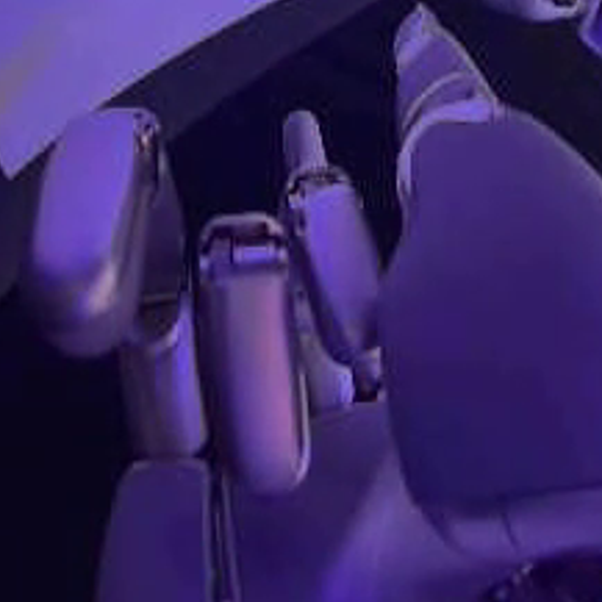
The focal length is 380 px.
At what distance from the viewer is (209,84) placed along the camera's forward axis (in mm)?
316

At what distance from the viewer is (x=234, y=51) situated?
301 mm

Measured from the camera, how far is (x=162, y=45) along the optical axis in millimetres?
212

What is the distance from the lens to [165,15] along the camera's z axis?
0.190m

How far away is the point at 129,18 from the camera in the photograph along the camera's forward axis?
0.553ft

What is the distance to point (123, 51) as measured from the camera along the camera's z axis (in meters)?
0.187
